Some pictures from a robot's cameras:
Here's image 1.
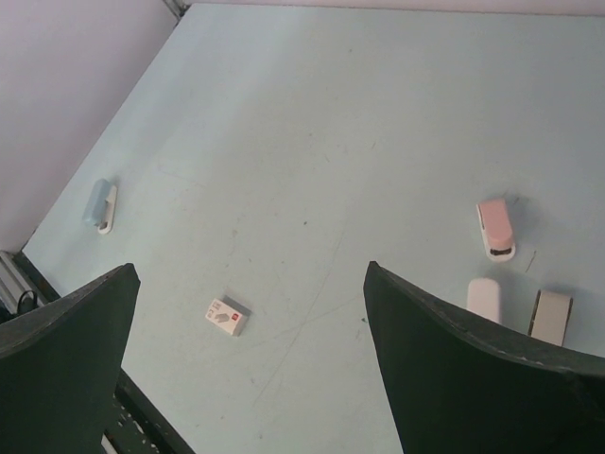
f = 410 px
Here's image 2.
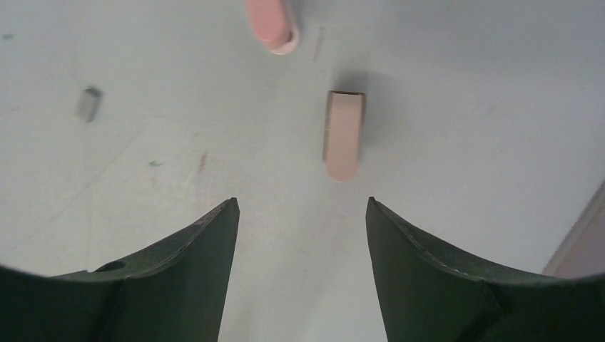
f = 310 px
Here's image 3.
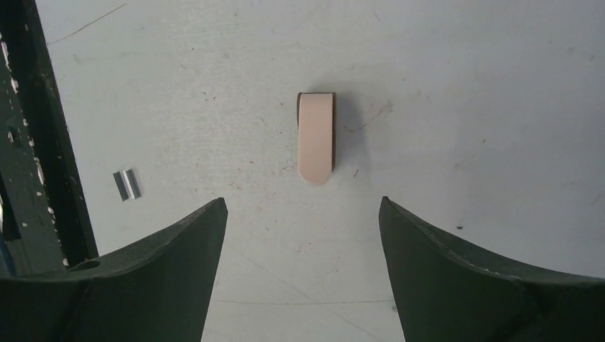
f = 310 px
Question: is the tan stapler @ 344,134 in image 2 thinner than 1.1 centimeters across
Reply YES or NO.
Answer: NO

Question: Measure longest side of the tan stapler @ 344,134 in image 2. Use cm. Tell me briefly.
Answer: 6.3 centimeters.

